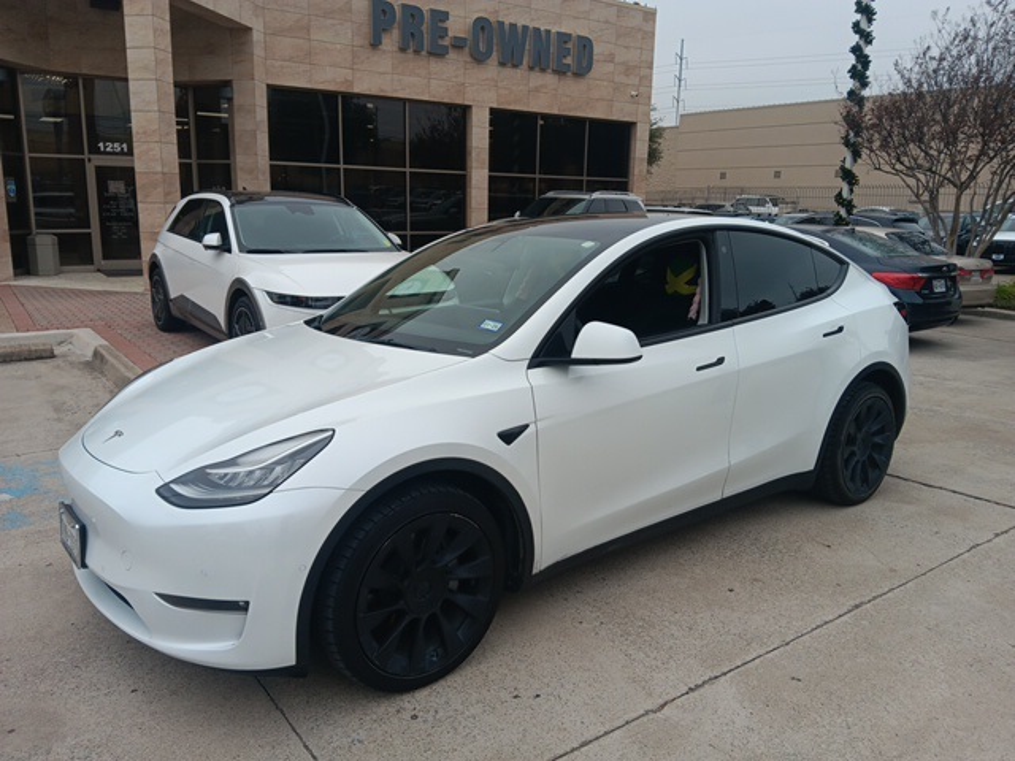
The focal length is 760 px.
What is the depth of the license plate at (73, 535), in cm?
268.0
